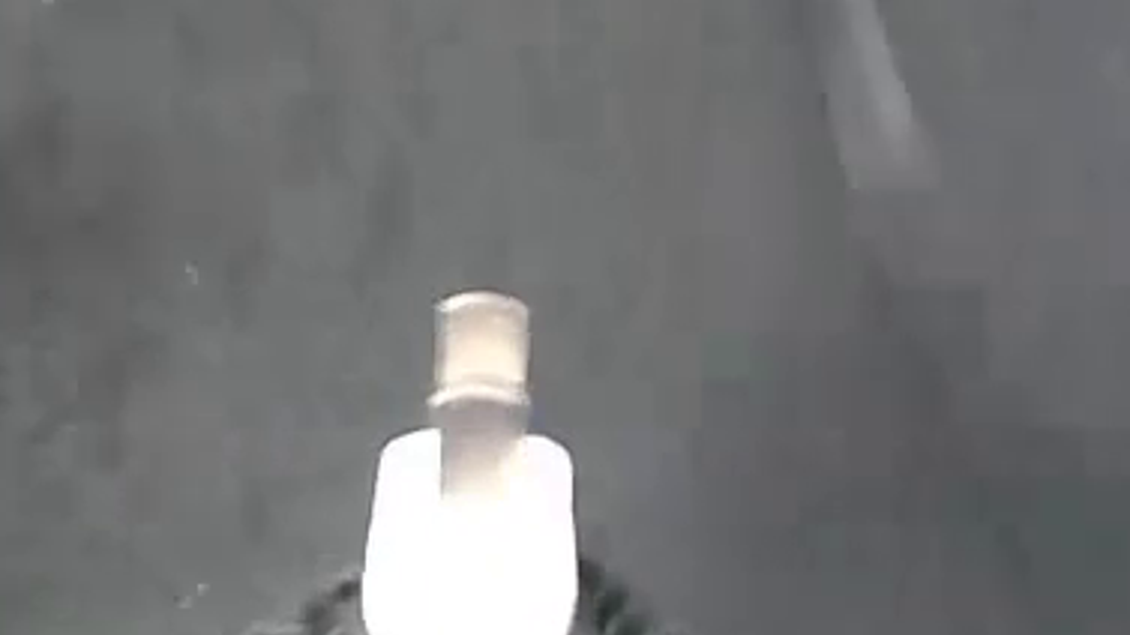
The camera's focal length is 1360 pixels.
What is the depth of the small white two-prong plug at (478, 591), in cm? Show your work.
Real size ≈ 1.8 cm
Endpoints: (361, 591), (576, 591)
Size in the image = 576 - 361 = 215 px
Depth = focal length × real size / size in the image = 1360 × 1.8 / 215 = 11.4 cm
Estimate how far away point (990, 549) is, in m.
0.182
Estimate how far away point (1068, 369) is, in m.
0.181
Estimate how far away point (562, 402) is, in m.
0.180
